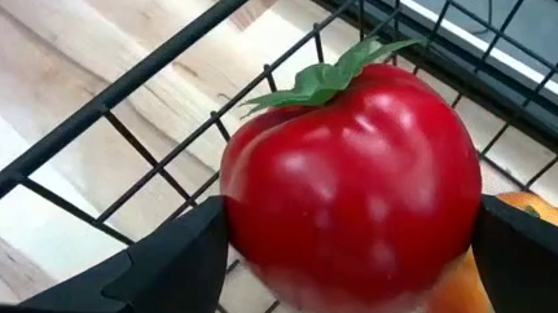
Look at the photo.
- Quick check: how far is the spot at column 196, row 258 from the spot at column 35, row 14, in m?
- It's about 0.285 m.
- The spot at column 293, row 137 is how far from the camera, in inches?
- Maybe 3.7 in.
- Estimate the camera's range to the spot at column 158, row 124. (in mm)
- Somewhere near 254 mm.
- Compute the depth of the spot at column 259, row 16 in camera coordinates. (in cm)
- Close to 27.8 cm.
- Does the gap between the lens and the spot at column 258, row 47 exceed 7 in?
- Yes.
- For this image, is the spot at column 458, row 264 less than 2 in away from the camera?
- No.
